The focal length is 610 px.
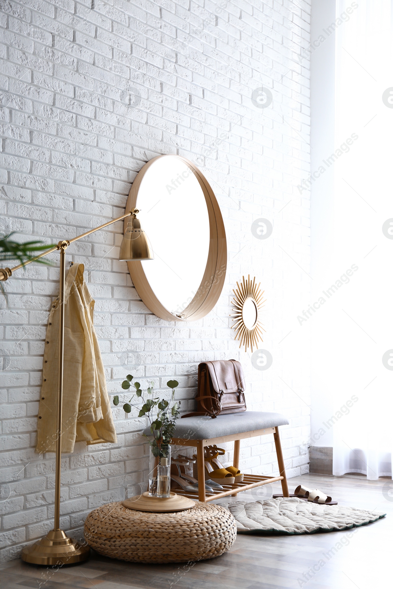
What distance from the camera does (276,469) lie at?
12.6 ft

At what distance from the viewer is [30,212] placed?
7.65ft

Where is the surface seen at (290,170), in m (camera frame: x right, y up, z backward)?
(0.65, 0.86, -4.22)

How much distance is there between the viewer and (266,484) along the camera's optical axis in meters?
3.40

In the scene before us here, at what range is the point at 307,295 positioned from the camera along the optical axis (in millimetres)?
4395

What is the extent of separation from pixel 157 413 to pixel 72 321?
2.18ft

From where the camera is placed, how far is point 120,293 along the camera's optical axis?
9.03ft

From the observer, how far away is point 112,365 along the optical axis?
2.69 meters

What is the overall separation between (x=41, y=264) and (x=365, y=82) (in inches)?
112

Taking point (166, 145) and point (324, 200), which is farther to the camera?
point (324, 200)

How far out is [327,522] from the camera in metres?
2.72

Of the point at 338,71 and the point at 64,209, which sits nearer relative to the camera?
the point at 64,209

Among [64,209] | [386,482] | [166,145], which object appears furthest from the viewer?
[386,482]

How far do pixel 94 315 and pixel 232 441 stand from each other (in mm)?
1145

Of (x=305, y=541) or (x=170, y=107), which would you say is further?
(x=170, y=107)

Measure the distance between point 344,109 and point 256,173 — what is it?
0.94 meters

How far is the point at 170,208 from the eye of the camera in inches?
122

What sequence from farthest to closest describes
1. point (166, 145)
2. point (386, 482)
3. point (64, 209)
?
1. point (386, 482)
2. point (166, 145)
3. point (64, 209)

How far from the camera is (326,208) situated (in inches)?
172

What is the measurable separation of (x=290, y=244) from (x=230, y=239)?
2.57 ft

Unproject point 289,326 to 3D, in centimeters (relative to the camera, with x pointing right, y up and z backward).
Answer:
(63, -22, -414)

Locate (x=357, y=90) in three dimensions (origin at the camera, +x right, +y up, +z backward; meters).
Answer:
(1.11, 1.41, -4.21)

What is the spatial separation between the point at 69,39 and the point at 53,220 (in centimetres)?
77
